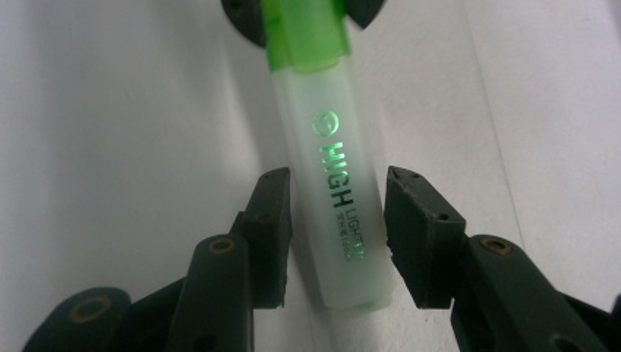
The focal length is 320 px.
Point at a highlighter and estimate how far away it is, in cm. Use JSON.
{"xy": [309, 52], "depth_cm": 7.2}
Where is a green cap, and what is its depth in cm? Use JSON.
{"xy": [305, 25], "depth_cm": 7.1}
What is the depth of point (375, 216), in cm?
8.5
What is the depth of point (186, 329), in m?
0.05
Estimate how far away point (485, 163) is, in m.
0.14
